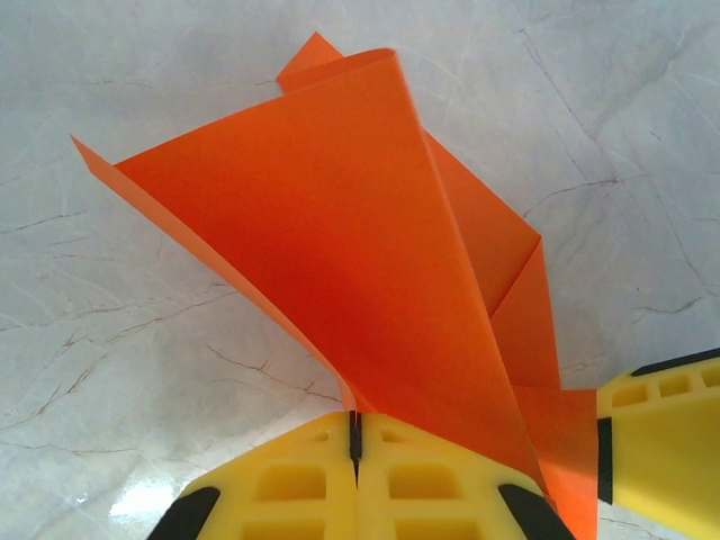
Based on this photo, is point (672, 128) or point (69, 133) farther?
point (672, 128)

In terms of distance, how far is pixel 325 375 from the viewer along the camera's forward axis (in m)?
0.130

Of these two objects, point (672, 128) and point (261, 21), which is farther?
point (672, 128)

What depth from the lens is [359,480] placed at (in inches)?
2.52

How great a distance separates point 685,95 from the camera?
15.3cm

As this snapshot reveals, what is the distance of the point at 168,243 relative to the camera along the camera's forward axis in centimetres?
11.9

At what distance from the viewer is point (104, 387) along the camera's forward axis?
11.6 centimetres

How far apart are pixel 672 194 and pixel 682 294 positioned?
3.6cm

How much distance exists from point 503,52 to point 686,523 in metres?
0.145

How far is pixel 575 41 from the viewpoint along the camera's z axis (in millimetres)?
143

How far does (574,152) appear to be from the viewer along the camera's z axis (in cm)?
14.5

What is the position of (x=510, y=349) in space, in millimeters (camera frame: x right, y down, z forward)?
(50, 25, 141)

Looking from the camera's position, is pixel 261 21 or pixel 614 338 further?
pixel 614 338

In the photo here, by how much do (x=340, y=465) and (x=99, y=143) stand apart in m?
0.101

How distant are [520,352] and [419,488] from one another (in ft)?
0.272

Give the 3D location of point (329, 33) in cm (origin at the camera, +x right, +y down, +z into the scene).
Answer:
(-0.7, -6.8, 12.6)

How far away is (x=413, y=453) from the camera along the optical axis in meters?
0.072
